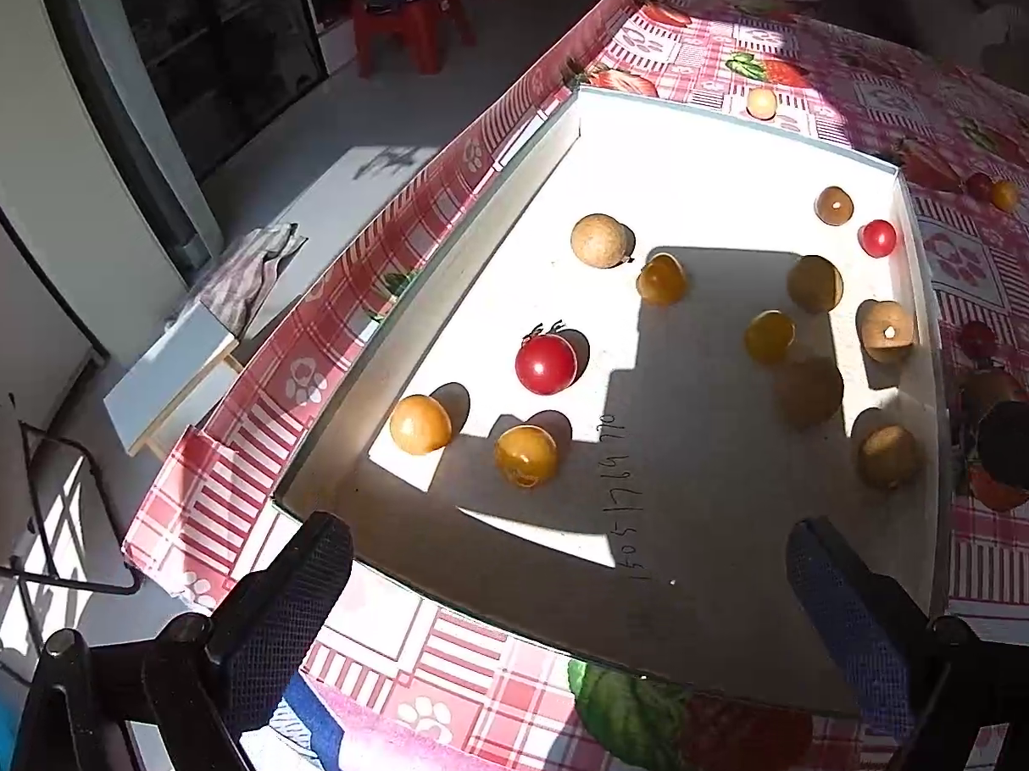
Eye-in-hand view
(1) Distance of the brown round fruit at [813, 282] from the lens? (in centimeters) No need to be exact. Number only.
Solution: 21
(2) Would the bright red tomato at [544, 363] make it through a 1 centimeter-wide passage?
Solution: No.
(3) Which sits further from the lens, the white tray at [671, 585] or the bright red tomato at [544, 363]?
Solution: bright red tomato
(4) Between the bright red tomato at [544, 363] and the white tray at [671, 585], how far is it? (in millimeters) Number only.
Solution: 89
